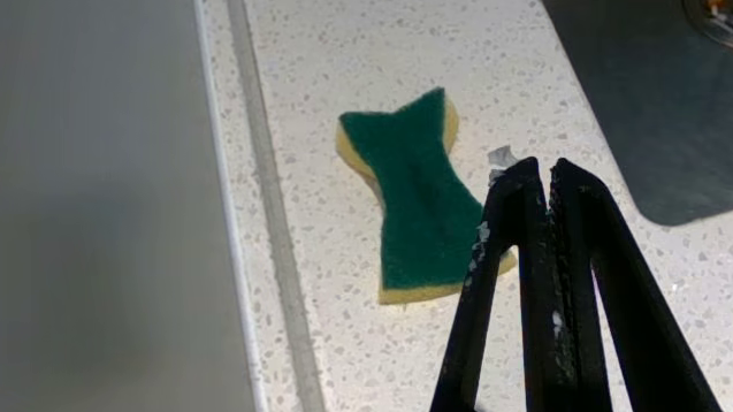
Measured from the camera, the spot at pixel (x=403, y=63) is 42.7 centimeters away.
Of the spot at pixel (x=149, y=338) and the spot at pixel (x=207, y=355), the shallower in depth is the spot at pixel (x=149, y=338).
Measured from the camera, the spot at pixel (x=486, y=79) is 41.3 centimeters away.
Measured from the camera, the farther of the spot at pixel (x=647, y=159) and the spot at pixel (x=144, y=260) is the spot at pixel (x=647, y=159).
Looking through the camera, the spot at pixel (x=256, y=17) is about 45.9 centimeters away.
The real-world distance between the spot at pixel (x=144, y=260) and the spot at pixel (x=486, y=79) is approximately 23.0 centimeters.
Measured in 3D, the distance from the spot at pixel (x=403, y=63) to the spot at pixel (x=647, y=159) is 27.9 centimeters.
